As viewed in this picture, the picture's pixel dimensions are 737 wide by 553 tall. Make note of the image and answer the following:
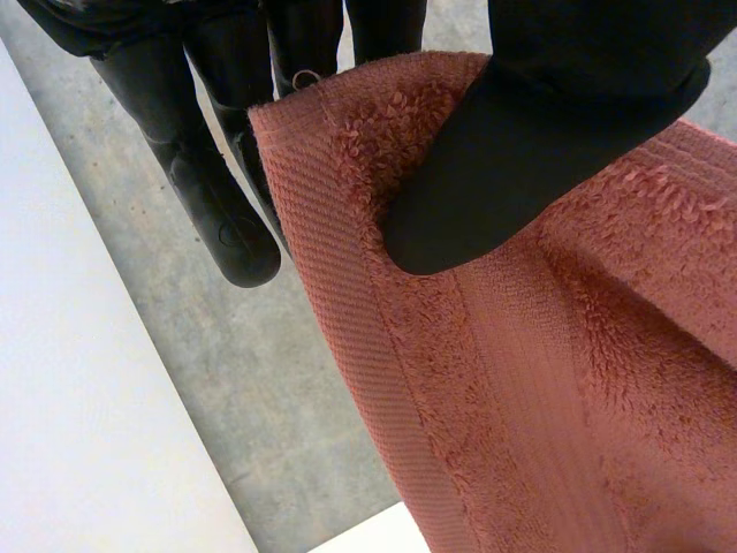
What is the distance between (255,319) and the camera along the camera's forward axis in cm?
65.9

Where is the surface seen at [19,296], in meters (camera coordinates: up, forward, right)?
(-0.017, 0.453, -0.355)

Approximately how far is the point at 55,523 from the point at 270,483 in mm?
322

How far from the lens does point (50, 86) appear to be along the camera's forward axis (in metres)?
0.672

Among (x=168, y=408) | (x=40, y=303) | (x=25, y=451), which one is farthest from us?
(x=168, y=408)

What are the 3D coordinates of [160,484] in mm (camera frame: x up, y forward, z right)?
(-230, 504, -235)

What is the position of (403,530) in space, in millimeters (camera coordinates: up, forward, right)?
(-314, 564, 43)

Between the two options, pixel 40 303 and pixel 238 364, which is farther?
pixel 238 364

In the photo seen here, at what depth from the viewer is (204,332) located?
2.159ft

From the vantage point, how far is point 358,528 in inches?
24.84

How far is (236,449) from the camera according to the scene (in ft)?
2.132

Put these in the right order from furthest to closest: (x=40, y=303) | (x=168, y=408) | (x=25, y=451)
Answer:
(x=168, y=408) > (x=40, y=303) > (x=25, y=451)

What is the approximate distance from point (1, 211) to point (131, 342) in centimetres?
21.0

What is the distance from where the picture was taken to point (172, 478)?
0.528 meters

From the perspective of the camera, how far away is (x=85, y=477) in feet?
1.348

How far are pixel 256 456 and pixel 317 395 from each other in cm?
12.4

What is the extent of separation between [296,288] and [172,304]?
0.604ft

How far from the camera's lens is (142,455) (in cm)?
50.0

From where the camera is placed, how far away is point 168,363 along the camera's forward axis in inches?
25.71

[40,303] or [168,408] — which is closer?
[40,303]

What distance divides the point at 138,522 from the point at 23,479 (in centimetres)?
12.9

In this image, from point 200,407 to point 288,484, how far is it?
168 mm

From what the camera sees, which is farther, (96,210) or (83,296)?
(96,210)
